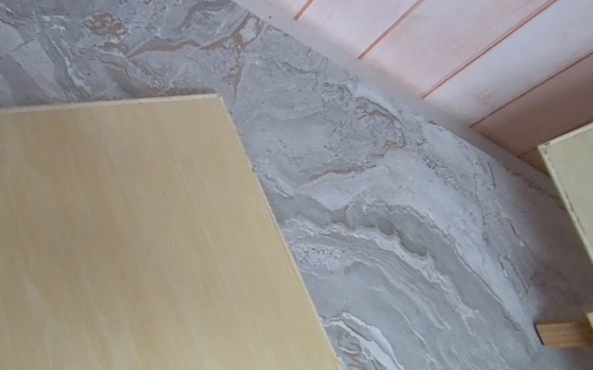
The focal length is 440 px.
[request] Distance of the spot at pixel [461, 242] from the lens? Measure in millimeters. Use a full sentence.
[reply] The range from the camera to the spot at pixel [461, 242] is 381 millimeters.
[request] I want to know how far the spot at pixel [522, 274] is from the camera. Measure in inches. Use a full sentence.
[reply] The spot at pixel [522, 274] has a depth from the camera of 16.2 inches.
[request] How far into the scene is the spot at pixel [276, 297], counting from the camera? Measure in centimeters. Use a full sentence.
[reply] The spot at pixel [276, 297] sits 25.4 centimeters from the camera.
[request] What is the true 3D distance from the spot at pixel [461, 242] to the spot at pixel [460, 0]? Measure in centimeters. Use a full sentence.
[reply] The Euclidean distance from the spot at pixel [461, 242] to the spot at pixel [460, 0] measures 16.8 centimeters.
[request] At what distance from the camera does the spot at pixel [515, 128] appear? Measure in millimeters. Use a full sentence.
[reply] Relative to the camera, the spot at pixel [515, 128] sits at a depth of 487 millimeters.
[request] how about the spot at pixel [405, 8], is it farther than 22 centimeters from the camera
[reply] Yep.
